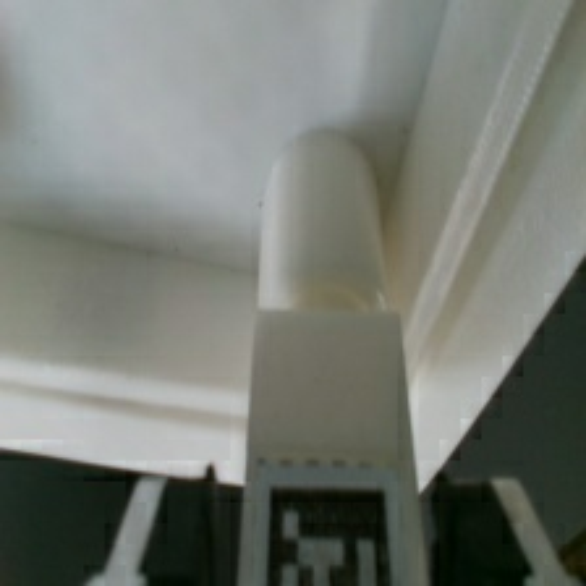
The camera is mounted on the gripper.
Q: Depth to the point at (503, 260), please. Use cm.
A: 9.1 centimetres
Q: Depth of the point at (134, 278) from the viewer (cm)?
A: 11.5 centimetres
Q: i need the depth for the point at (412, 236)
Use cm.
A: 10.3 centimetres
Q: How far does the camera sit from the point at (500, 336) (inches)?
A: 4.0 inches
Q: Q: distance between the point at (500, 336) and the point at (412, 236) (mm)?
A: 26 millimetres
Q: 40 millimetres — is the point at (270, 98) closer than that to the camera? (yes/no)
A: No
